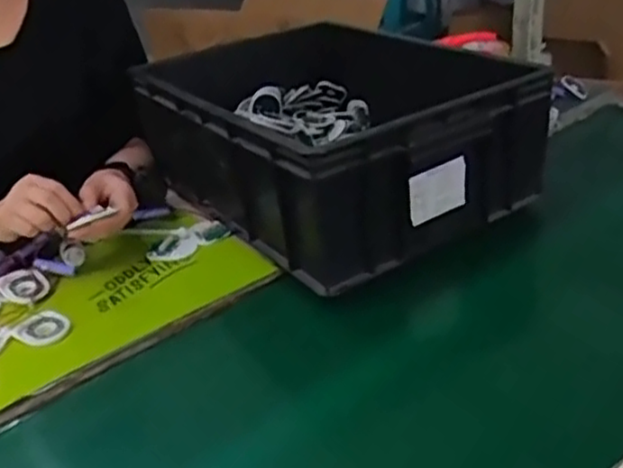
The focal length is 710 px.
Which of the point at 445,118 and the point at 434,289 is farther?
the point at 434,289

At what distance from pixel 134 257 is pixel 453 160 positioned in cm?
40.6

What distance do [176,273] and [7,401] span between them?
0.24 meters

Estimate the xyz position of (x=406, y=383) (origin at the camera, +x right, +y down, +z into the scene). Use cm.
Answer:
(14.6, 23.1, 109.6)

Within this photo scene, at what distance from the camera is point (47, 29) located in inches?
41.61

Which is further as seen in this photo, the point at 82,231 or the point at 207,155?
the point at 207,155

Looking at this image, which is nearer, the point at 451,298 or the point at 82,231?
the point at 82,231

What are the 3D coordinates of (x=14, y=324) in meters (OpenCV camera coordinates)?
(-0.318, 0.097, 0.765)

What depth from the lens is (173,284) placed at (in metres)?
0.83

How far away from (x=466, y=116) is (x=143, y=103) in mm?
500

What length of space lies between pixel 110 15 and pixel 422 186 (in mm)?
626

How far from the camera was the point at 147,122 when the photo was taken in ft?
3.54

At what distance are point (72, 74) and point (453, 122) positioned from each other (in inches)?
24.67

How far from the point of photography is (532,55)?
1031 mm

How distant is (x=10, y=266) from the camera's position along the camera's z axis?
2.808 feet

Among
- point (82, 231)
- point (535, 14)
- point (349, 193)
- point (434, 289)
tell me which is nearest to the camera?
point (349, 193)

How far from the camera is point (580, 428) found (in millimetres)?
1109

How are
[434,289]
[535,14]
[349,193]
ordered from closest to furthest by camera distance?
[349,193] → [434,289] → [535,14]

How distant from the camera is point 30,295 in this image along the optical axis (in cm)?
82.0

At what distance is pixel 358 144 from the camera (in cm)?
69.8

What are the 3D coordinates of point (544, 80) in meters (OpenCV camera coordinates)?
(0.270, -0.178, 0.819)

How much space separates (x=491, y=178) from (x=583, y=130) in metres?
0.40

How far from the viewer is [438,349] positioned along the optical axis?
1.02m
